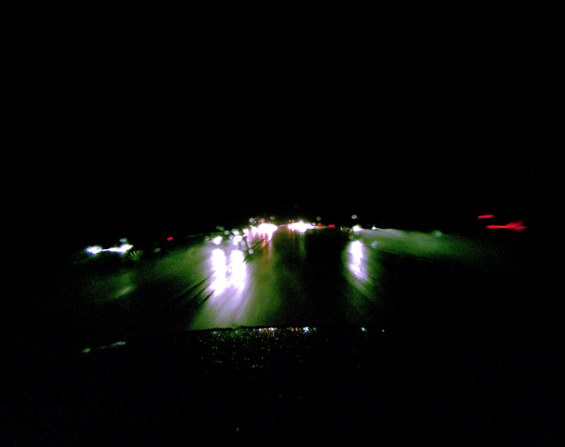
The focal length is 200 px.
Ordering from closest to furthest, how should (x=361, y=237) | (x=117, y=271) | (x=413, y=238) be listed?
1. (x=117, y=271)
2. (x=413, y=238)
3. (x=361, y=237)

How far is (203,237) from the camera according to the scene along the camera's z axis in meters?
33.2

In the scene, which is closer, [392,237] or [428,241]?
[428,241]

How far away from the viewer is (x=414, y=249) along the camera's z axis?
36.5 ft

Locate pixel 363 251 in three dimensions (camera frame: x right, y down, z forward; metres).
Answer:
(4.48, 1.45, 11.14)

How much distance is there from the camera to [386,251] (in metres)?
10.8

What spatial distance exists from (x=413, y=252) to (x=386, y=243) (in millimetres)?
3889

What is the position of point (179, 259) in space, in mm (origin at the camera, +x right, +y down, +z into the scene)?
(-5715, 1860, 10869)

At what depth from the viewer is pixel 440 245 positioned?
1255 centimetres

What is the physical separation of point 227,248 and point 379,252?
408 inches

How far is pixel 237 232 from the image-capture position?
50.3 feet

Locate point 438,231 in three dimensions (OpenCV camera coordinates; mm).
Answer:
(11238, 384, 14354)

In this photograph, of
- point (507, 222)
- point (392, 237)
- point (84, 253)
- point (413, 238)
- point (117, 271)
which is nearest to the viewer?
point (507, 222)

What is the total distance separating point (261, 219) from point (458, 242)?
6512cm

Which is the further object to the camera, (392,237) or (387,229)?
(387,229)

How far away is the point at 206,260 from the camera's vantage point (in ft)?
33.2

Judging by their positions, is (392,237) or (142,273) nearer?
(142,273)

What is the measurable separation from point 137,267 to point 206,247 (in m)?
7.30

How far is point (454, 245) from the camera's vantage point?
41.5 feet

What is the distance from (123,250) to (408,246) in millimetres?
15748

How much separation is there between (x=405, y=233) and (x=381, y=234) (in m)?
4.65

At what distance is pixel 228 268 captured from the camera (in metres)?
8.02

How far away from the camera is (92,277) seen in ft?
24.3
